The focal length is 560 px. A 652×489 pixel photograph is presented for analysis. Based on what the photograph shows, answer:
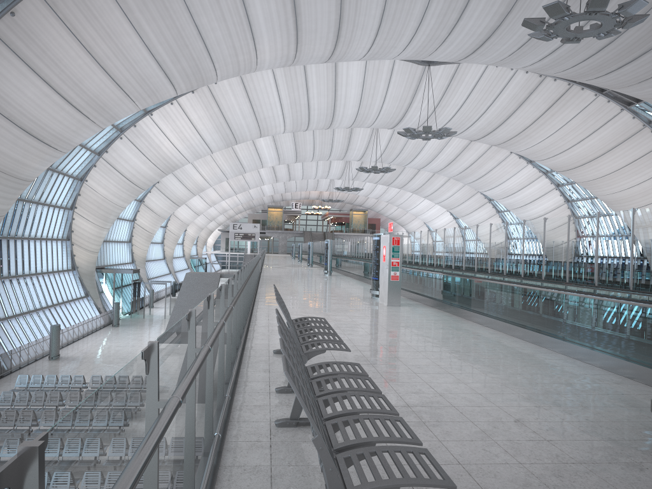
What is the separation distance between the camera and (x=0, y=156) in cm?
2410

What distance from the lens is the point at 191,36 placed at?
23772 millimetres

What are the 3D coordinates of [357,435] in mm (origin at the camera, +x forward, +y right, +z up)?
(2851, 159, -966)

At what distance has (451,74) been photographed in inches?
1569

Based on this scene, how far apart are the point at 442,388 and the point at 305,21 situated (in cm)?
2222

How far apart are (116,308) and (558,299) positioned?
1549 inches

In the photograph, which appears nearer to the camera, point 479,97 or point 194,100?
point 194,100

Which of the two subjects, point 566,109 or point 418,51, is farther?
point 566,109

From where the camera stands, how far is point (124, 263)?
5722 cm

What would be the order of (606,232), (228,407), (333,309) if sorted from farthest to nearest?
(333,309), (606,232), (228,407)

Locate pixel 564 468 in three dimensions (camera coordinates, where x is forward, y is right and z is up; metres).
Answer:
(3.71, 1.57, -1.47)

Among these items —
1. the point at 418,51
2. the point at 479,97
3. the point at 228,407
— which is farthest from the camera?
the point at 479,97

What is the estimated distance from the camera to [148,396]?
6.03ft

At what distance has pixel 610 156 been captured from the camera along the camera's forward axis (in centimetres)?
4473

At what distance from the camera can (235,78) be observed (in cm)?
3805

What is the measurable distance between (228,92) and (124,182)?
10633 millimetres

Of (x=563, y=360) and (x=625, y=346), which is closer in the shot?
(x=625, y=346)

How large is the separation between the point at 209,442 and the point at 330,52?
89.0 ft

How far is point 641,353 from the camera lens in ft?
21.4

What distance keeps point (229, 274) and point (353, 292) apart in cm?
1114

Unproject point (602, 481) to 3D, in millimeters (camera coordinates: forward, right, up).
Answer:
(3517, 1719, -1477)

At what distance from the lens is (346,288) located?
2044cm

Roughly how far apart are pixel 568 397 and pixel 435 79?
37.5 meters
